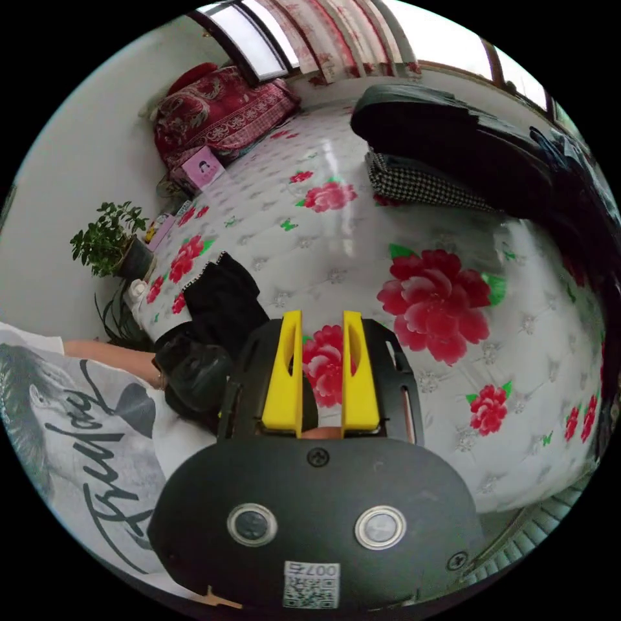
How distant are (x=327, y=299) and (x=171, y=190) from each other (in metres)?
1.479

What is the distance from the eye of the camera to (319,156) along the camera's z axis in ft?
1.868

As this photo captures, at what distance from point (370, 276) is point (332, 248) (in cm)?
11.1

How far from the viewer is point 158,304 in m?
0.561

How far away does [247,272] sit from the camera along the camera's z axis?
434 mm

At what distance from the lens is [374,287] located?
0.323 m

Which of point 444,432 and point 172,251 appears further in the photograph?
point 172,251

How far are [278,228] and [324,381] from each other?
1.344 ft

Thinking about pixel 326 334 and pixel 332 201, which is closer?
pixel 326 334

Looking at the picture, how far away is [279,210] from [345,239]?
0.258 metres

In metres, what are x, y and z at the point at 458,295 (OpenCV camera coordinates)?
(0.268, -0.037, 0.265)

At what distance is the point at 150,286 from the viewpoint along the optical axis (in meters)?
0.652

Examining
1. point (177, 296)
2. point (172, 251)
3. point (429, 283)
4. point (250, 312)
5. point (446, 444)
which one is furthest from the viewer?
point (172, 251)

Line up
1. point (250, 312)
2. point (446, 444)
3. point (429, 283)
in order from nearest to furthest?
point (446, 444), point (429, 283), point (250, 312)

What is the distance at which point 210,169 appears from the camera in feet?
2.593

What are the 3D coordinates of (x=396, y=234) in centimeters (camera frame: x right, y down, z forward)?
(18.7, -17.8, 34.6)

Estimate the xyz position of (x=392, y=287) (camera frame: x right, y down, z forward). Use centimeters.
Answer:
(15.1, -5.3, 31.2)

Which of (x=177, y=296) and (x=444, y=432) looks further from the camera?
(x=177, y=296)

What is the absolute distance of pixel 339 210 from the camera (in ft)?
1.377

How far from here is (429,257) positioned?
0.307 m

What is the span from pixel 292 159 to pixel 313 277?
26.36 inches

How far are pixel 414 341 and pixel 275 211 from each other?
518mm

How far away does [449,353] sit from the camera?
241 millimetres
